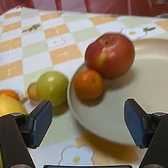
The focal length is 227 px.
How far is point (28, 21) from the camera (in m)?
0.60
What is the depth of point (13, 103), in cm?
25.0
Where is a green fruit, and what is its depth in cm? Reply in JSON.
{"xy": [53, 84], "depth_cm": 27.8}
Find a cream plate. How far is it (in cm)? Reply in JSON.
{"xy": [159, 51], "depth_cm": 33.2}
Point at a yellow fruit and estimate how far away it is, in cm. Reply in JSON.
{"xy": [1, 109], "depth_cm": 23.8}
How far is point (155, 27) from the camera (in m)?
0.43
